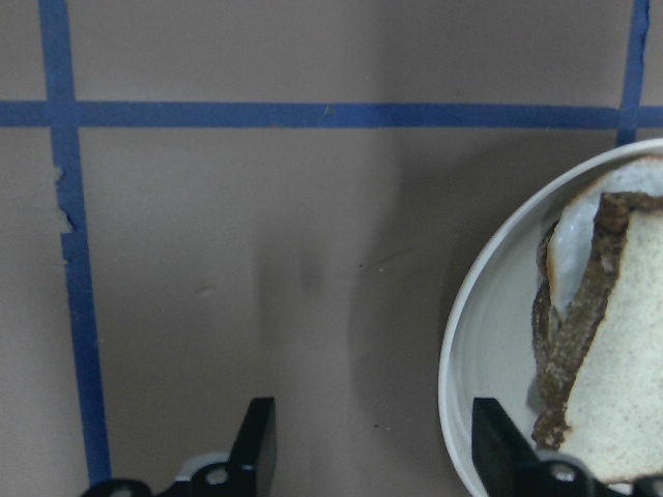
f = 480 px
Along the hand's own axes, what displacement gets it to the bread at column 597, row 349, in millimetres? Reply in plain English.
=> Roughly 89 millimetres to the right, 16 millimetres up and 28 millimetres forward.
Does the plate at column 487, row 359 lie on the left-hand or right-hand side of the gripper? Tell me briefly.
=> Going by the photo, right.
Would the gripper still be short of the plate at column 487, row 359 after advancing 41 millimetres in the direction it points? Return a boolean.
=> True
